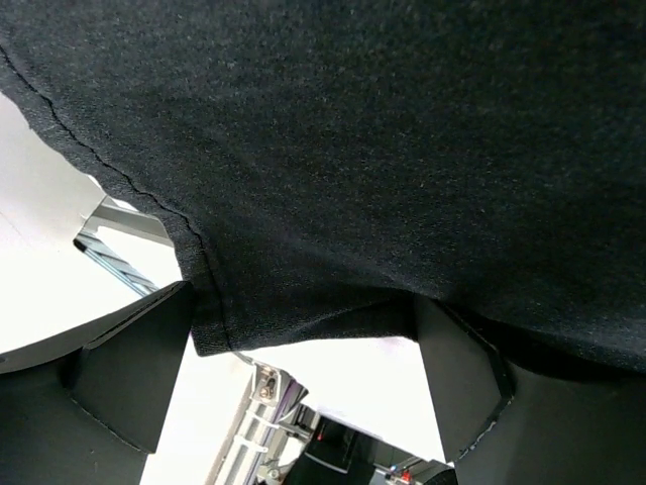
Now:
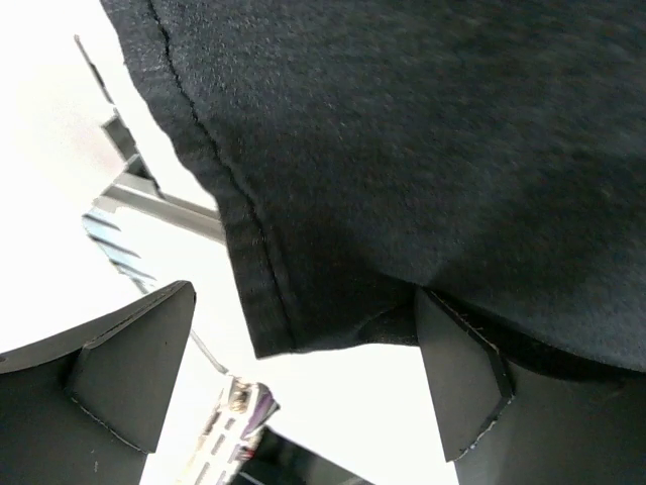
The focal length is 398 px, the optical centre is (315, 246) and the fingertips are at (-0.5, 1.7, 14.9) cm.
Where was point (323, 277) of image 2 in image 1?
[260, 283]
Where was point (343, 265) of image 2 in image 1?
[282, 271]
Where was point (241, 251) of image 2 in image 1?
[186, 260]
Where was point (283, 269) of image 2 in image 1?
[221, 276]
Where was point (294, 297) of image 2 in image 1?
[231, 301]
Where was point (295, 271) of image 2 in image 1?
[232, 278]
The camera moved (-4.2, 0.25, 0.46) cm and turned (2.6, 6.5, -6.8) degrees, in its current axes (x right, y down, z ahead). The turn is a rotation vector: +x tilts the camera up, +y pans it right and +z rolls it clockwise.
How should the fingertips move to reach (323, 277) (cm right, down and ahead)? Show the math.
Same point in image 1: (260, 283)
Lens distortion: small
Corrected for the turn = (260, 283) rotated by (-2.6, -6.5, 6.8) degrees = (208, 293)
Shift in x = 208 - 323 = -115 px
Pixels from centre = 208 - 315 = -107 px
Depth = (focal length * move right - pixels from centre * move ahead) / shift = (398 * (-4.2) - (-107) * 0.46) / (-115) = (-1671.6 - (-49.22)) / (-115) = -1622.38 / (-115) = 14.1 cm
Right of the camera = (x - centre x) * depth / focal length = (323 - 315) * 14.1 / 398 = 0.3 cm
Down from the camera = (y - centre y) * depth / focal length = (277 - 246) * 14.1 / 398 = 1.1 cm
From the fingertips = (right, down, depth) - fingertips = (0.3, 1.1, 14.1) - (-0.5, 1.7, 14.9) = (0.8, -0.6, -0.8) cm
If I closed now, would that point be between the fingertips? maybe
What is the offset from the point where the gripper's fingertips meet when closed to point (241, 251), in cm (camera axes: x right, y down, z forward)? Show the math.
Same point in image 1: (186, 260)
Lens distortion: small
Corrected for the turn = (186, 260) rotated by (-2.6, -6.5, 6.8) degrees = (132, 260)
Shift in x = 132 - 241 = -109 px
Pixels from centre = 132 - 315 = -183 px
Depth = (focal length * move right - pixels from centre * move ahead) / shift = (398 * (-4.2) - (-183) * 0.46) / (-109) = (-1671.6 - (-84.18)) / (-109) = -1587.42 / (-109) = 14.6 cm
Right of the camera = (x - centre x) * depth / focal length = (241 - 315) * 14.6 / 398 = -2.7 cm
Down from the camera = (y - centre y) * depth / focal length = (251 - 246) * 14.6 / 398 = 0.2 cm
From the fingertips = (right, down, depth) - fingertips = (-2.7, 0.2, 14.6) - (-0.5, 1.7, 14.9) = (-2.2, -1.5, -0.3) cm
If I closed now, would that point be between the fingertips? maybe
